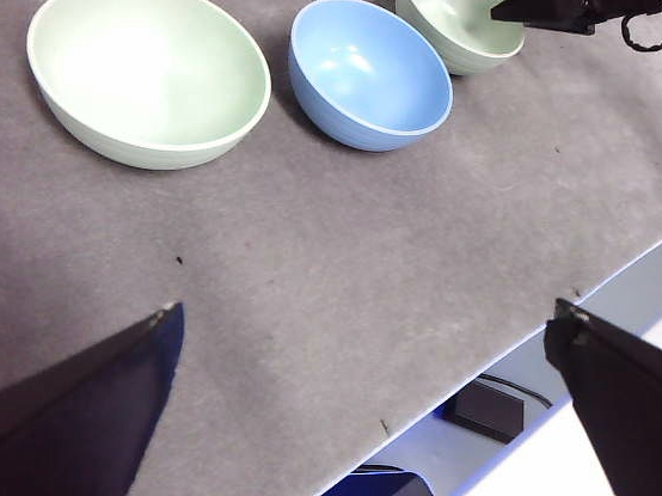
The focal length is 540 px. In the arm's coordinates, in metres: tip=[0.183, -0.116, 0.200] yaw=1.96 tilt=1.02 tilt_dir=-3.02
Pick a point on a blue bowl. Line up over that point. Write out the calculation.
Blue bowl: pixel (368, 78)
Going straight down, the gripper lands at: (220, 464)
Error right in the image ≈ 0.080 m
Error up in the image ≈ 0.313 m
Image right, in the arm's axes = (cos(yaw), sin(yaw)) = (cos(1.96), sin(1.96)) = (-0.379, 0.925)
Image up, in the arm's axes = (-sin(yaw), cos(yaw)) = (-0.925, -0.379)
Move = error right × image right + error up × image up = 0.080 × (-0.379, 0.925) + 0.313 × (-0.925, -0.379) = (-0.320, -0.045) m
Target = tip + move = (0.183, -0.116) + (-0.320, -0.045) = (-0.137, -0.161) m
Length of the move = √((-0.320)² + (-0.045)²) = 0.323 m
Lined up already (within 0.02 m)? 0.323 ≥ 0.02, so no
